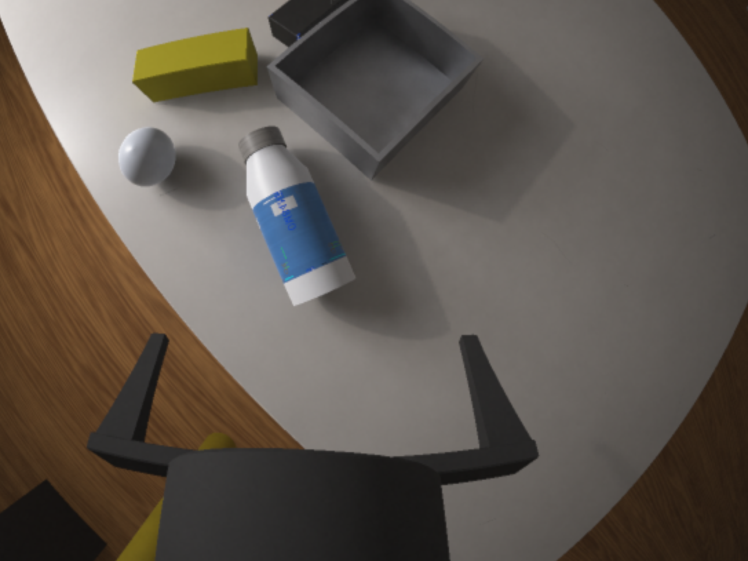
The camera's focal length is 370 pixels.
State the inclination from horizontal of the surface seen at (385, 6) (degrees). 90
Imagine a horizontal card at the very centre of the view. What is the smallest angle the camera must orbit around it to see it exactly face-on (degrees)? 6
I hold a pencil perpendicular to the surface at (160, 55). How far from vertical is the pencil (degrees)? 0
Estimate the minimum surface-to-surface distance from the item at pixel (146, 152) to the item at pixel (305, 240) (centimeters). 4.8
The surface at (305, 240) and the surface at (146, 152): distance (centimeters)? 12.3
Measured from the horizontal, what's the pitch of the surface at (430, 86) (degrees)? 0
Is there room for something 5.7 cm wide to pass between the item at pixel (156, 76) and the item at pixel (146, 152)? No
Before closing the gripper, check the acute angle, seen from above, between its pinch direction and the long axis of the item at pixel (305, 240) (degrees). 66
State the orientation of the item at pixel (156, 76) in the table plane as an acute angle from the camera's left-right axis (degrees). 5
